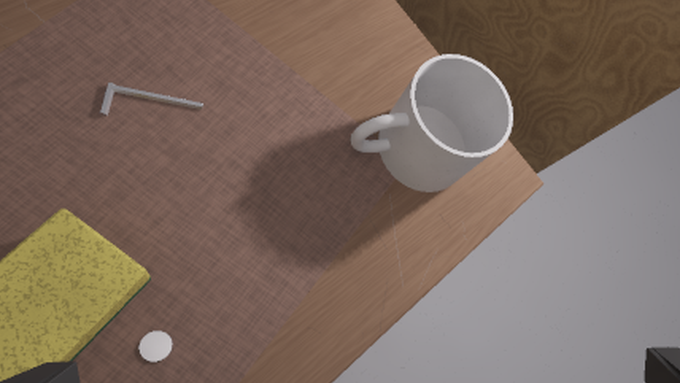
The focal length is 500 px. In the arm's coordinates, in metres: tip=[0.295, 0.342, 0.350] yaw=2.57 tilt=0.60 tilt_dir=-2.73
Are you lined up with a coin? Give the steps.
Coin: at (156, 345)
Spot straight below the gripper: (258, 367)
Gap right in the picture ≈ -0.066 m
Gap up in the picture ≈ 0.016 m
Picture right, in the arm's axes = (cos(yaw), sin(yaw)) = (cos(2.57), sin(2.57)) = (-0.841, 0.541)
Picture up, in the arm's axes = (-sin(yaw), cos(yaw)) = (-0.541, -0.841)
Move = gap right · picture right + gap up · picture up = -0.066 · (-0.841, 0.541) + 0.016 · (-0.541, -0.841) = (0.047, -0.049) m
Target = tip + move = (0.295, 0.342) + (0.047, -0.049) = (0.342, 0.293) m
Distance to move = √(0.047² + (-0.049)²) = 0.068 m
Lined up (within 0.02 m)? 0.068 ≥ 0.02, so no
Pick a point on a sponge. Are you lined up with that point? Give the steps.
Sponge: at (45, 301)
Spot straight below the gripper: (258, 367)
Gap right in the picture ≈ -0.124 m
Gap up in the picture ≈ 0.041 m
Picture right, in the arm's axes = (cos(yaw), sin(yaw)) = (cos(2.57), sin(2.57)) = (-0.841, 0.541)
Picture up, in the arm's axes = (-sin(yaw), cos(yaw)) = (-0.541, -0.841)
Move = gap right · picture right + gap up · picture up = -0.124 · (-0.841, 0.541) + 0.041 · (-0.541, -0.841) = (0.082, -0.102) m
Target = tip + move = (0.295, 0.342) + (0.082, -0.102) = (0.377, 0.240) m
Distance to move = √(0.082² + (-0.102)²) = 0.131 m
Lined up (within 0.02 m)? 0.131 ≥ 0.02, so no
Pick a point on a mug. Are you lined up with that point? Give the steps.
Mug: at (450, 113)
Spot straight below the gripper: (258, 367)
Gap right in the picture ≈ 0.153 m
Gap up in the picture ≈ 0.214 m
Picture right, in the arm's axes = (cos(yaw), sin(yaw)) = (cos(2.57), sin(2.57)) = (-0.841, 0.541)
Picture up, in the arm's axes = (-sin(yaw), cos(yaw)) = (-0.541, -0.841)
Move = gap right · picture right + gap up · picture up = 0.153 · (-0.841, 0.541) + 0.214 · (-0.541, -0.841) = (-0.244, -0.097) m
Target = tip + move = (0.295, 0.342) + (-0.244, -0.097) = (0.051, 0.245) m
Distance to move = √((-0.244)² + (-0.097)²) = 0.263 m
Lined up (within 0.02 m)? 0.263 ≥ 0.02, so no
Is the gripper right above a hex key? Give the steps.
Hex key: at (143, 94)
Spot straight below the gripper: (258, 367)
Gap right in the picture ≈ -0.093 m
Gap up in the picture ≈ 0.194 m
Picture right, in the arm's axes = (cos(yaw), sin(yaw)) = (cos(2.57), sin(2.57)) = (-0.841, 0.541)
Picture up, in the arm's axes = (-sin(yaw), cos(yaw)) = (-0.541, -0.841)
Move = gap right · picture right + gap up · picture up = -0.093 · (-0.841, 0.541) + 0.194 · (-0.541, -0.841) = (-0.027, -0.213) m
Target = tip + move = (0.295, 0.342) + (-0.027, -0.213) = (0.268, 0.129) m
Distance to move = √((-0.027)² + (-0.213)²) = 0.215 m
Lined up (within 0.02 m)? 0.215 ≥ 0.02, so no
